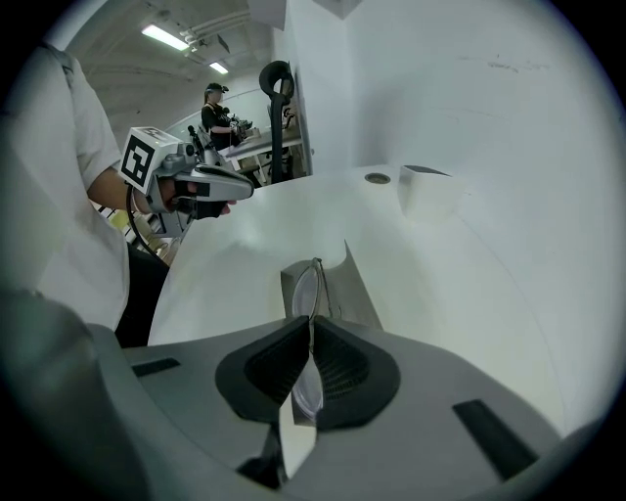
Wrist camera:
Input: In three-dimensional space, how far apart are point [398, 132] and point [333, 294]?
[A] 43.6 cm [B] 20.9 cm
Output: A
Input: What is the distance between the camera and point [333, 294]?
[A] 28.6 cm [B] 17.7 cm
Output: B
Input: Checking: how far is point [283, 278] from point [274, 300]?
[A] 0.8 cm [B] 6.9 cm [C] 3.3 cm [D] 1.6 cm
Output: C
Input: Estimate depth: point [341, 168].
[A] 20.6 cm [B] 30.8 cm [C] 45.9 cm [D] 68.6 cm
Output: D
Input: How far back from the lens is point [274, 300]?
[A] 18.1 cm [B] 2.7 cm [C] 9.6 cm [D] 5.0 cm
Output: A
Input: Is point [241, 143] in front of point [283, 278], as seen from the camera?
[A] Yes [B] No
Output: B
